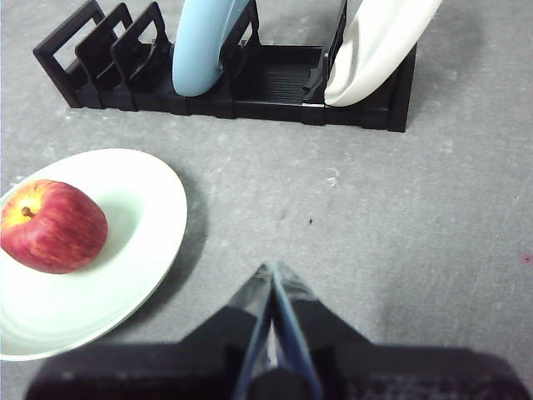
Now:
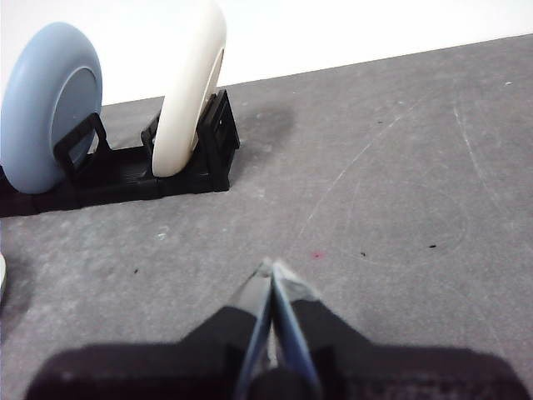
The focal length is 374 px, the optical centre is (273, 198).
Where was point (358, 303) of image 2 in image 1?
out of view
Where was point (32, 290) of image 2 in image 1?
[206, 216]
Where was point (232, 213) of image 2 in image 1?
[414, 169]
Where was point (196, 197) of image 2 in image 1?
[365, 133]
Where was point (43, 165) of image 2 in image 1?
[209, 73]
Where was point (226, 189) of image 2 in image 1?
[403, 130]
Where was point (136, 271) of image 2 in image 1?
[310, 221]
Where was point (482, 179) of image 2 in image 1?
out of view
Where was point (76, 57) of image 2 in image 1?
out of view
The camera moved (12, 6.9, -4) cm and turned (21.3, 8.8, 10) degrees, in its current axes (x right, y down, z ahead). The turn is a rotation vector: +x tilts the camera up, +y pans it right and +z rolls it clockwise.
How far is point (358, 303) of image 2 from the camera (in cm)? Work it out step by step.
Same point in image 1: out of view, so can't triangulate
Depth ≈ 26.4 cm
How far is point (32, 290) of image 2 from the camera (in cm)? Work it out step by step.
Same point in image 1: (206, 216)
Lens distortion: small
Corrected for the turn = (206, 216) rotated by (-21.3, -8.8, -10) degrees = (152, 388)
Shift in x = 152 - 32 = 120 px
Pixels from centre = 152 - 273 = -121 px
Depth = (focal length × move right - pixels from centre × move ahead) / shift = (374 × 12 - (-121) × (-4)) / 120 = (4488 - 484) / 120 = 4004 / 120 = 33.4 cm
